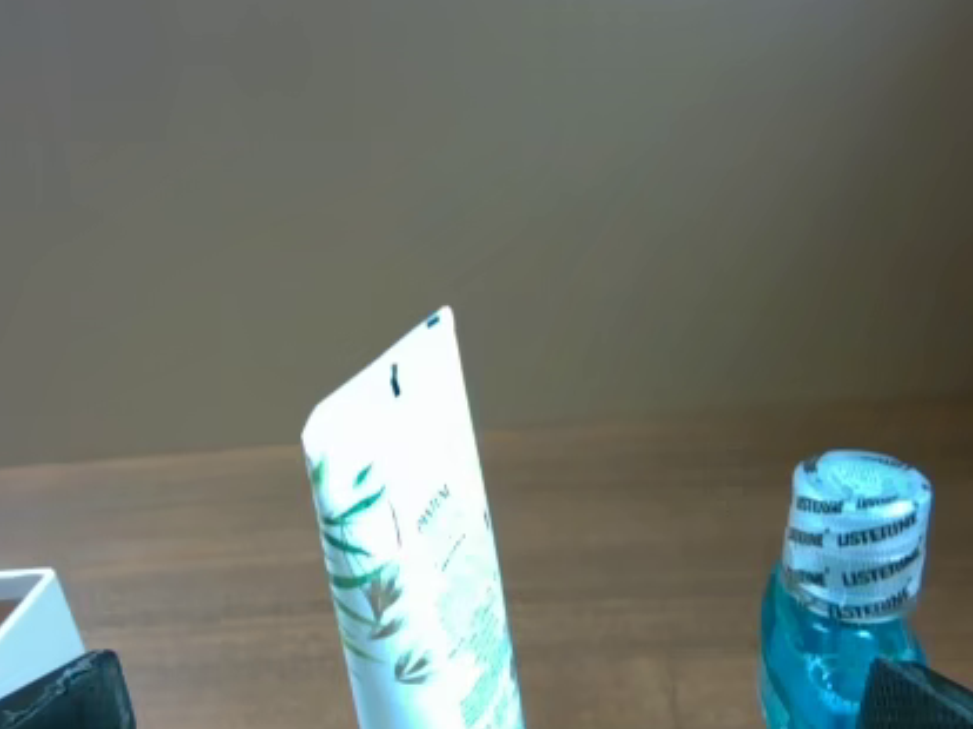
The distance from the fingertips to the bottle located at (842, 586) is 10.7 centimeters.
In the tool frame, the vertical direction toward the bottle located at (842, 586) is down.
